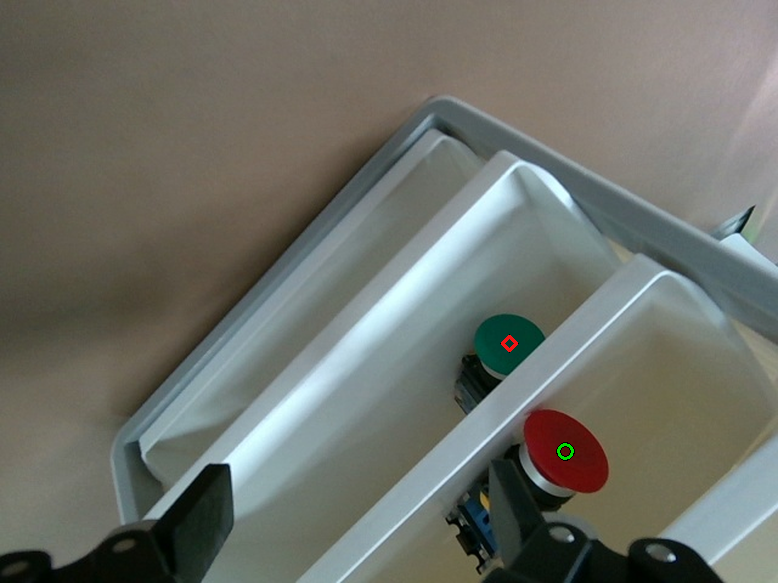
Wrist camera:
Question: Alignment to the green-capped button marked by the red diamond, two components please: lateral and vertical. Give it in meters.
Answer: 0.070 meters to the right, 0.031 meters up

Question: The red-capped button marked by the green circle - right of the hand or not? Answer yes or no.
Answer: yes

